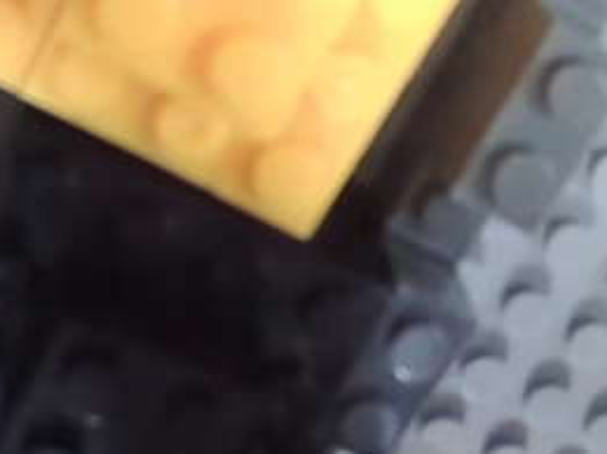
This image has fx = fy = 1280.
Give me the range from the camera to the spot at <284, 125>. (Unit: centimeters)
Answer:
8.5 cm
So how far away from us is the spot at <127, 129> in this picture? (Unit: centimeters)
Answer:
8.5 cm
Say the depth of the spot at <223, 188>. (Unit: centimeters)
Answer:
8.8 cm
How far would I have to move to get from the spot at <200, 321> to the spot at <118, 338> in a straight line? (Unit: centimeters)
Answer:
0.8 cm
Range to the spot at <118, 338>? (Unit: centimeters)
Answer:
8.7 cm
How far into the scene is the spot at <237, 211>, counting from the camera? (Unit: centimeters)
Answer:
8.9 cm
